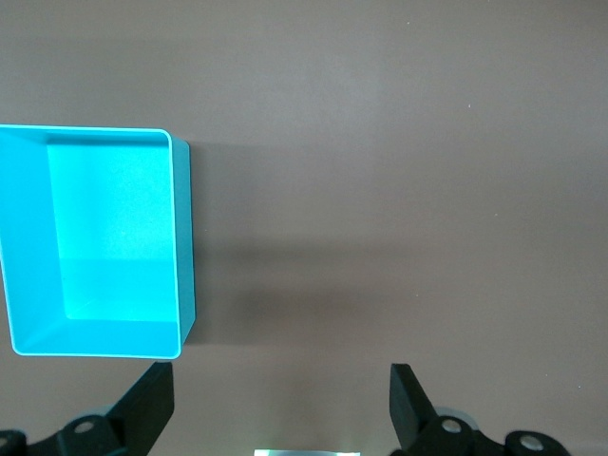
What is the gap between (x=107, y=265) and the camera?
1.930 ft

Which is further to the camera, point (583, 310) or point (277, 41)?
point (583, 310)

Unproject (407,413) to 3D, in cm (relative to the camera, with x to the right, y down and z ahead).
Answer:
(3.4, 6.1, 12.3)

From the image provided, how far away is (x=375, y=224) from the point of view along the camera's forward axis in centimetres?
58.3

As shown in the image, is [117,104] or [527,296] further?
[527,296]

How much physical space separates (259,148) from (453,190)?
307mm

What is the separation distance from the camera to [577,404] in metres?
0.645

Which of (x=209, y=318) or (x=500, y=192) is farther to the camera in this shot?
(x=209, y=318)

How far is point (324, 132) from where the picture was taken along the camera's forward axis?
55.6cm

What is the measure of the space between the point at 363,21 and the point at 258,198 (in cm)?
29.9

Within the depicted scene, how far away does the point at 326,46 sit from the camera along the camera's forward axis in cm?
53.2

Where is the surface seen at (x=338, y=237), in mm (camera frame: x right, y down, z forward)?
(50, 8, 587)

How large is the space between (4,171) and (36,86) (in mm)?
152

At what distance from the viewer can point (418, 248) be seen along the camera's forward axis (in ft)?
1.937

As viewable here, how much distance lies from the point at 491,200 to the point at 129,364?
66.0cm

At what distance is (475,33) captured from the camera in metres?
0.528

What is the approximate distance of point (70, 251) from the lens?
1.913 feet

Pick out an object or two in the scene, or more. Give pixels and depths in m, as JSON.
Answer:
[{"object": "cyan rectangular plastic bin", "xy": [185, 237], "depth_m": 0.541}]
